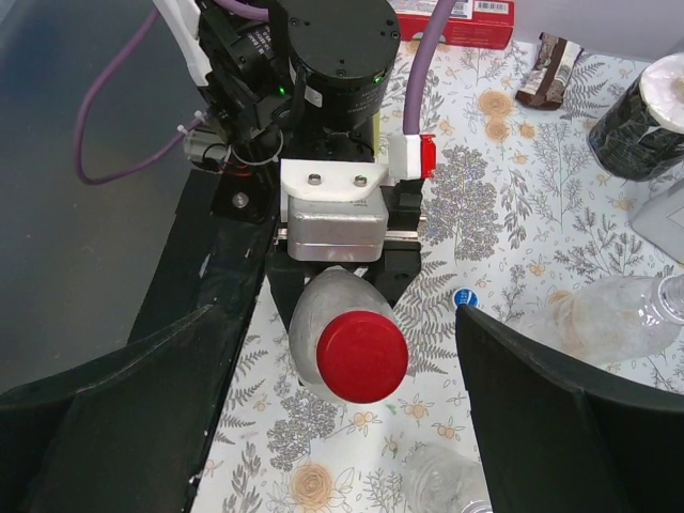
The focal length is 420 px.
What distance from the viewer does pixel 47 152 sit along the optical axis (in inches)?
21.63

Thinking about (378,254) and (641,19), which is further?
(641,19)

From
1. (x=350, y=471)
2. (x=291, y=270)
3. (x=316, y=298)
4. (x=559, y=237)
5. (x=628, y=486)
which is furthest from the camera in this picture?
(x=559, y=237)

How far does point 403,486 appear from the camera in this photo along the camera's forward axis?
0.406 m

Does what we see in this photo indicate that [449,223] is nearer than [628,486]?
No

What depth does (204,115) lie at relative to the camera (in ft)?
1.806

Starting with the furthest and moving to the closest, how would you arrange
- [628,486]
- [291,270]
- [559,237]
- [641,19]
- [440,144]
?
[641,19]
[440,144]
[559,237]
[291,270]
[628,486]

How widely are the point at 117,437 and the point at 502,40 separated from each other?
2.129 ft

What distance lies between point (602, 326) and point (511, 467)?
0.253 meters

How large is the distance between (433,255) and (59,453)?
0.448 meters

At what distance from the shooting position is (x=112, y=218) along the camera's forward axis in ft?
1.681

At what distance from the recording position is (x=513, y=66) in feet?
1.886

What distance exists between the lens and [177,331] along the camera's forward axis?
11.3cm

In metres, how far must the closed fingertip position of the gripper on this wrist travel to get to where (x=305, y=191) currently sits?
0.056

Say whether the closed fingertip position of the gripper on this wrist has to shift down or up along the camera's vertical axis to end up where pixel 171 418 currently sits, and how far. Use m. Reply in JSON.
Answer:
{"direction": "down", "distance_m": 0.020}

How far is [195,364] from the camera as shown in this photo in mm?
120

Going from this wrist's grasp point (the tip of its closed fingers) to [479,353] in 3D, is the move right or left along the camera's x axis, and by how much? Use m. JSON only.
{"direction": "right", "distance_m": 0.041}

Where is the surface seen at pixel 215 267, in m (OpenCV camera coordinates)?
(-0.148, 0.008, 0.488)

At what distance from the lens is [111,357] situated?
96mm

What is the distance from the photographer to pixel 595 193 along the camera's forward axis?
0.506 metres

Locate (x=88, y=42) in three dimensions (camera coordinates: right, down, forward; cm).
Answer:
(-37.5, -32.3, 61.2)

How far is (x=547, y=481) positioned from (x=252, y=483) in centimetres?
39.4

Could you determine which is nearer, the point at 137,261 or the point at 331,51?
the point at 331,51

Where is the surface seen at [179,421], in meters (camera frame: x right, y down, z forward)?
(-0.043, 0.042, 0.109)

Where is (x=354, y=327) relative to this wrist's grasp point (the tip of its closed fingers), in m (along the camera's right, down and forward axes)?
(0.005, 0.003, -0.006)

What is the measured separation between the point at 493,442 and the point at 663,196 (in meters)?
0.465

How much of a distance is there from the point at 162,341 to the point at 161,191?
0.467 metres
